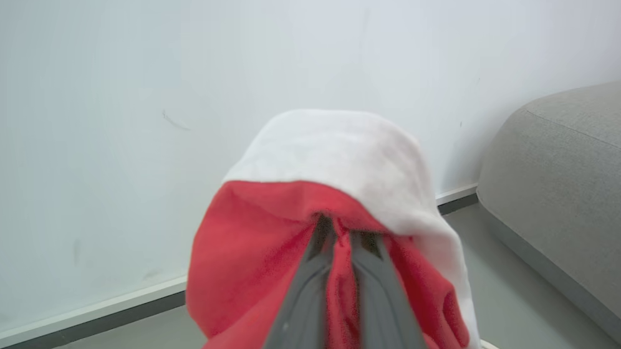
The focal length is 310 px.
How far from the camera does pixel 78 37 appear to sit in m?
0.36

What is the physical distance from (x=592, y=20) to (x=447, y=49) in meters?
0.40

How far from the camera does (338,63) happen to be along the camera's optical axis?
18.49 inches

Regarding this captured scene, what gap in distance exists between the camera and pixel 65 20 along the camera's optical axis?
0.35 metres

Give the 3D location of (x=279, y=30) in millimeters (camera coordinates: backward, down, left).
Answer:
(-424, -189, 40)

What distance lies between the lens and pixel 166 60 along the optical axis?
15.55 inches

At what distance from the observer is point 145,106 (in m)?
0.41

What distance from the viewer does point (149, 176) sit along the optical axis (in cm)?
44.4

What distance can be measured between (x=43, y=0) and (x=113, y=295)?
41.3cm

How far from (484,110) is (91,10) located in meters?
0.65

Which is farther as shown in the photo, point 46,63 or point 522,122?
point 522,122

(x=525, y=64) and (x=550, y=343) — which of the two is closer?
(x=550, y=343)

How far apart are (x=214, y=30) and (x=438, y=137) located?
436mm

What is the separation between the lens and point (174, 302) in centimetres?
53.3

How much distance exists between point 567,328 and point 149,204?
0.69 meters

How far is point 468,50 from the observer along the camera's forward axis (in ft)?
1.76

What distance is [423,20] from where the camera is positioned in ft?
1.60

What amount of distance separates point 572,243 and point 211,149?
0.56 m

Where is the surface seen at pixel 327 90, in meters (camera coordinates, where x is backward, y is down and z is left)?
(-0.481, -0.129, -0.028)

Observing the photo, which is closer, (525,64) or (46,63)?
(46,63)

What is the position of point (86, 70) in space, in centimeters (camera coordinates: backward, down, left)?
(-37.2, -11.7, 25.3)
